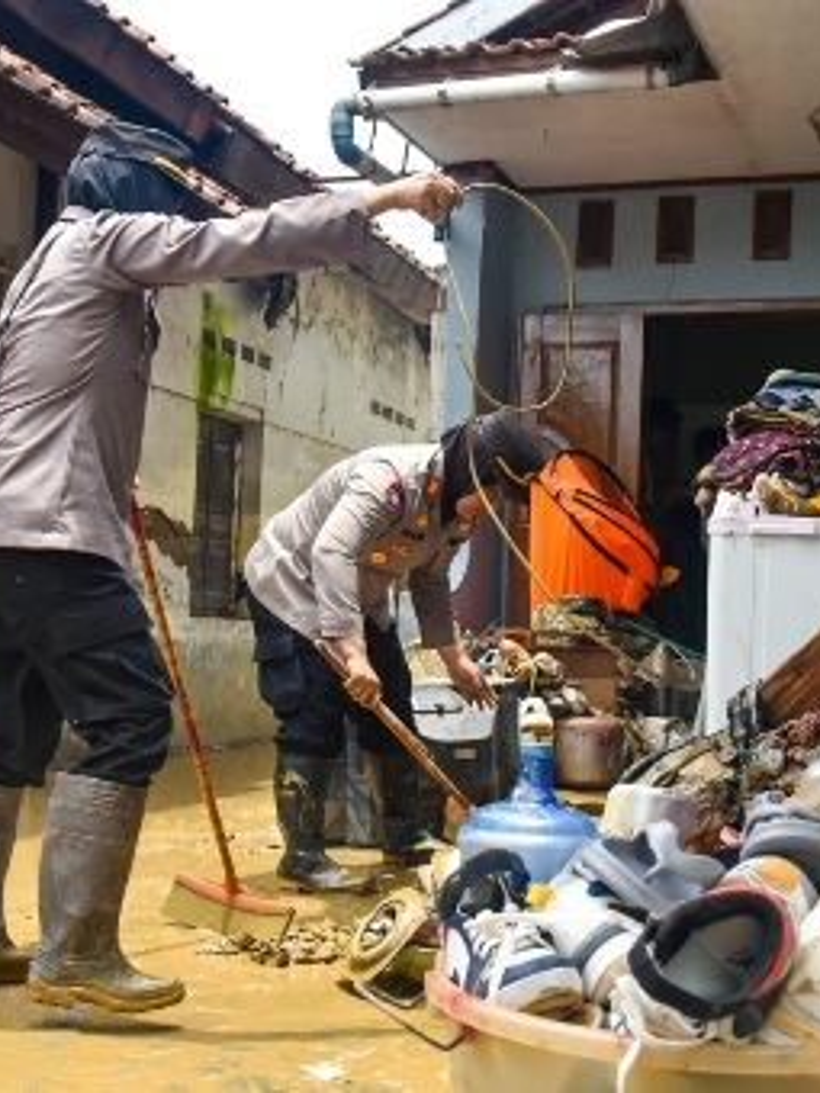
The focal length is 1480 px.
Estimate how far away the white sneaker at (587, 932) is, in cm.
187.5
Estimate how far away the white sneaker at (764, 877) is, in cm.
176.5
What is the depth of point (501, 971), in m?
1.814
